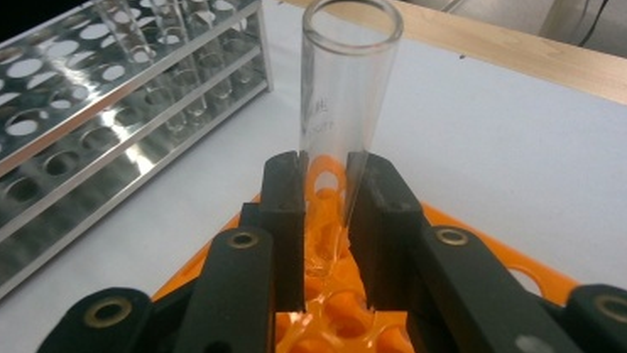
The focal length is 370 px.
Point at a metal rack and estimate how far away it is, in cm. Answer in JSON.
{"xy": [68, 122], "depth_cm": 18.1}
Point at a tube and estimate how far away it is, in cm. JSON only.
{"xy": [332, 125], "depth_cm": 7.4}
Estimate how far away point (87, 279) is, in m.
0.206
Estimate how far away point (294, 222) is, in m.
0.079
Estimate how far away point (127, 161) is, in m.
0.227
